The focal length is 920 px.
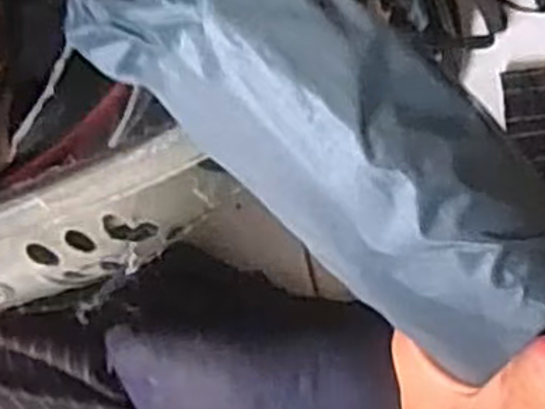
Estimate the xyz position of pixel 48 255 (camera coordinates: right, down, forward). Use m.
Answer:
(-0.088, 0.020, 0.372)

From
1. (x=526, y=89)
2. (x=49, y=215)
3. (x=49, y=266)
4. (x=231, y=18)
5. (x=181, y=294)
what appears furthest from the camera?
(x=526, y=89)

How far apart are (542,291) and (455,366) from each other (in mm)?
42

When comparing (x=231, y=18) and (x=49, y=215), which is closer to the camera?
(x=231, y=18)

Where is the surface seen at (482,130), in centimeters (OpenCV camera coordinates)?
(4.9, -1.7, 21.2)

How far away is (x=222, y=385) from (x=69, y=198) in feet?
0.749

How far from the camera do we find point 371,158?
0.205m

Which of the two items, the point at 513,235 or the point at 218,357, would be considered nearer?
the point at 513,235

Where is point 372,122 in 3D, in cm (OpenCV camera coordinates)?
(2.2, -1.8, 20.4)

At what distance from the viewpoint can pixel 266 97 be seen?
206 millimetres

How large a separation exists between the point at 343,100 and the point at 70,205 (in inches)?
6.15

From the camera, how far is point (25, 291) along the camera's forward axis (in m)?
0.392

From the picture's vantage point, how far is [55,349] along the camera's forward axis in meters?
0.551

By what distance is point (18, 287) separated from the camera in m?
0.389

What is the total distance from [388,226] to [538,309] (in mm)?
43

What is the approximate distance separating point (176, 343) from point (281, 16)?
1.160 feet

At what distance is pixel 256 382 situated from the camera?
0.521m

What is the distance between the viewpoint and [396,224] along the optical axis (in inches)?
8.38

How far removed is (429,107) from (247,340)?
324 mm

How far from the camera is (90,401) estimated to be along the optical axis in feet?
1.817

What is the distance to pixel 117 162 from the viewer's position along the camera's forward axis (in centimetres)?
32.7

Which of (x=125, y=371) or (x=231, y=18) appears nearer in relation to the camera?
(x=231, y=18)

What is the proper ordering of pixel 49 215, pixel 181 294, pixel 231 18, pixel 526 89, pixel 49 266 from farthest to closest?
pixel 526 89, pixel 181 294, pixel 49 266, pixel 49 215, pixel 231 18
